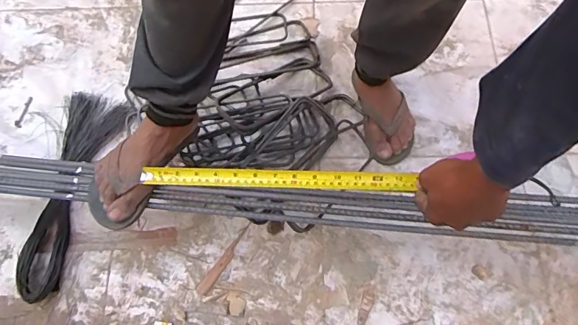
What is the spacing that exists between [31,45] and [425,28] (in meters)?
0.883

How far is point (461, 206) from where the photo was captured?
0.449 m

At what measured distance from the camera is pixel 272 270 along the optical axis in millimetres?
803

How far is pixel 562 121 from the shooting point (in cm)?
31.7

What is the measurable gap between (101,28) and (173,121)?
0.504 m

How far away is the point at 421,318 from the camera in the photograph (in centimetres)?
76.6

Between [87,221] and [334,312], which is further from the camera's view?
[87,221]

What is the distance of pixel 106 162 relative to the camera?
26.26 inches

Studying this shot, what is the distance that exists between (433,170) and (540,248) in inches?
19.87

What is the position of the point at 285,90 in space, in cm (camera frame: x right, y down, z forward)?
(-0.7, -16.0, 95.7)

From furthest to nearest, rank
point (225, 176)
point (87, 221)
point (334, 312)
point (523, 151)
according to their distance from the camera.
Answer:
point (87, 221), point (334, 312), point (225, 176), point (523, 151)

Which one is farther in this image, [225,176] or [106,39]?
[106,39]

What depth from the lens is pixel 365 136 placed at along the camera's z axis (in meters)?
0.884

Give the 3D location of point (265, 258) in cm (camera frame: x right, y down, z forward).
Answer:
(-4.5, 18.1, 81.1)

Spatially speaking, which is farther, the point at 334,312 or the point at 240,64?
the point at 240,64

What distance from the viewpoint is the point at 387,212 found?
68.3 centimetres

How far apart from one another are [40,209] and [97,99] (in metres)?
0.255

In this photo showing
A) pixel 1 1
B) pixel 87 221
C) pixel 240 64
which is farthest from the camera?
pixel 1 1

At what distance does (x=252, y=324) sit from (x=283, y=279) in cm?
9.5

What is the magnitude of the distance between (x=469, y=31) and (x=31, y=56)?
1.010 m

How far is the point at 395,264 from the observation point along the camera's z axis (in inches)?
31.54

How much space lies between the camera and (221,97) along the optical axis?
0.855m

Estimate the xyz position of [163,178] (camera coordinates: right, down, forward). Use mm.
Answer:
(-163, 21, 559)
